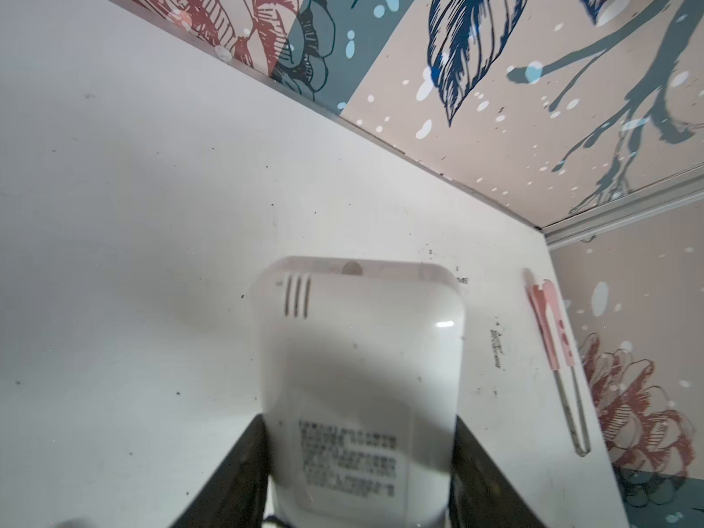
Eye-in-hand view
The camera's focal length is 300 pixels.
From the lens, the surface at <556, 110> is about 38.7 cm away.
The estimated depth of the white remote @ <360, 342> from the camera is 6.8 cm.
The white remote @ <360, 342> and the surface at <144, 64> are 26.0 cm apart.
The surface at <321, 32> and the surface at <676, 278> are 67.3 cm apart.
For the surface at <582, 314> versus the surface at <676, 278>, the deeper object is the surface at <582, 314>.
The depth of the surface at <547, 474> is 37.0 cm.
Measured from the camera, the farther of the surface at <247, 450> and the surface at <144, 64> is the surface at <144, 64>.
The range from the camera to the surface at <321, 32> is 28.2 cm.
